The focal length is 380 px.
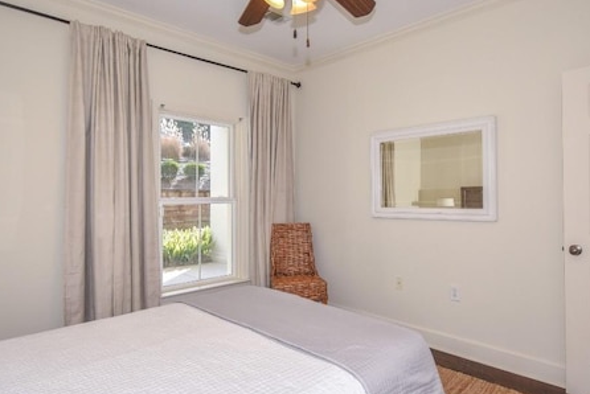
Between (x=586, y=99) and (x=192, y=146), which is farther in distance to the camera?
(x=192, y=146)

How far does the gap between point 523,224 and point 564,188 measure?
0.37 metres

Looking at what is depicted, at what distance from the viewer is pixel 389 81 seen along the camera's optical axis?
336 centimetres

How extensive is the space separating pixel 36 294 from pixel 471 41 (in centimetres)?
357

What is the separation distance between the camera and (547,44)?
2.51 meters

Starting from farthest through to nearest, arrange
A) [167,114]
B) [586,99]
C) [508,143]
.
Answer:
[167,114], [508,143], [586,99]

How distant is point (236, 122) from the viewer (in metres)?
3.73

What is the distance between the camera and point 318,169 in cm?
398

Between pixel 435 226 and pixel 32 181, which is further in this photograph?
pixel 435 226

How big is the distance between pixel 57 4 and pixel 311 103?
230cm

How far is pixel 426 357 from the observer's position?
155 cm

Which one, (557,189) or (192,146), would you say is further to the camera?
(192,146)

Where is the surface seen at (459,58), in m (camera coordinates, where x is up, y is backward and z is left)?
(1.06, -2.91, -1.27)

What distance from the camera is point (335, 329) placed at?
1695 millimetres

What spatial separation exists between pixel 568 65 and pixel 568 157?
24.3 inches

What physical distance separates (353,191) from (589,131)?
1.88m

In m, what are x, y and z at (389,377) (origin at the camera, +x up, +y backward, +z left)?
(-0.66, -1.35, -0.35)

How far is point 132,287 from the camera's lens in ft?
9.33

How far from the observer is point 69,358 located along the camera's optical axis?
4.84 feet

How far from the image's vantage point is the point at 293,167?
409cm

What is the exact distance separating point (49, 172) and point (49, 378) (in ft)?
5.69

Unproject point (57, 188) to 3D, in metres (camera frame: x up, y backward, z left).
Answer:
(0.06, -2.65, 1.63)

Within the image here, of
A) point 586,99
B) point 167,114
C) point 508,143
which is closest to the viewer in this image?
point 586,99
